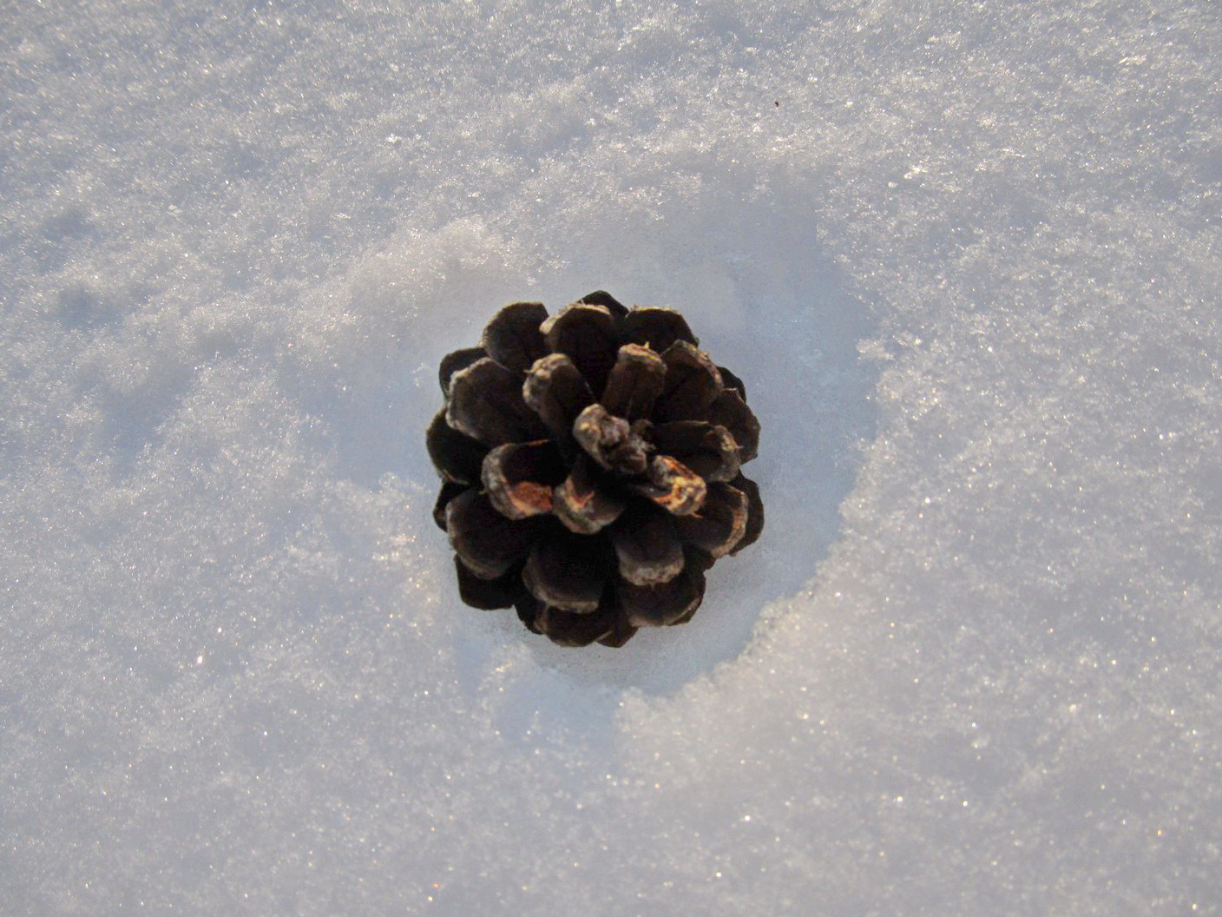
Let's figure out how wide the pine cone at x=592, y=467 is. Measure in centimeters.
4.3 centimeters
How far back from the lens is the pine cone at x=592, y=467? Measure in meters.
0.158 meters
